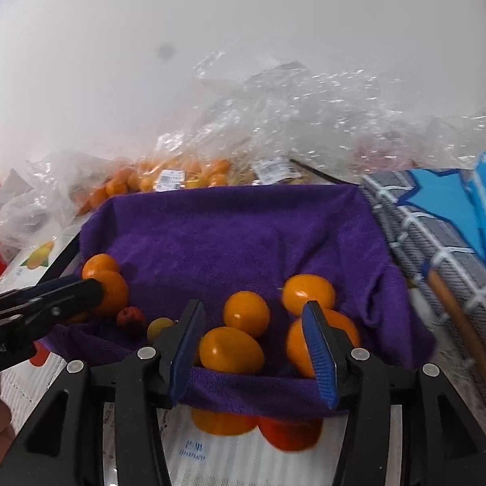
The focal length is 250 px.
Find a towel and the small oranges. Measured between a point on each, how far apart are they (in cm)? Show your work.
Towel: pixel (232, 231), depth ~ 26.5 cm
Small oranges: pixel (246, 314), depth ~ 15.3 cm
Offset across the image ~ 6.0 cm
Depth offset = 26.5 - 15.3 = 11.2 cm
Total distance = sqrt(offset across the image**2 + depth offset**2) = sqrt(6.0**2 + 11.2**2) = 12.7 cm
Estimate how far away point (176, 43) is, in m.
0.305
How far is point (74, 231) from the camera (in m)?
0.331
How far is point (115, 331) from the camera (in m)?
0.178
